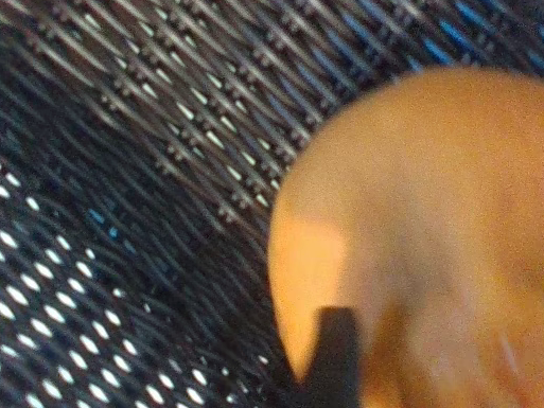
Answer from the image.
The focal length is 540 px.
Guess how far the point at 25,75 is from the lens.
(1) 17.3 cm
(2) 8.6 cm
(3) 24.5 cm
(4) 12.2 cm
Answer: (1) 17.3 cm
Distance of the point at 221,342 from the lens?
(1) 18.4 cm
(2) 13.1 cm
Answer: (1) 18.4 cm
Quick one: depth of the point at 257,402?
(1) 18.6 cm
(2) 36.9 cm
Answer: (1) 18.6 cm
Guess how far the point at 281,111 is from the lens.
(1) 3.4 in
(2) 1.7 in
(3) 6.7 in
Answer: (3) 6.7 in
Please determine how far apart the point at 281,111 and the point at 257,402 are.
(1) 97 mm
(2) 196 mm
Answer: (1) 97 mm
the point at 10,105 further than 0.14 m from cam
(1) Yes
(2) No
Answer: (1) Yes
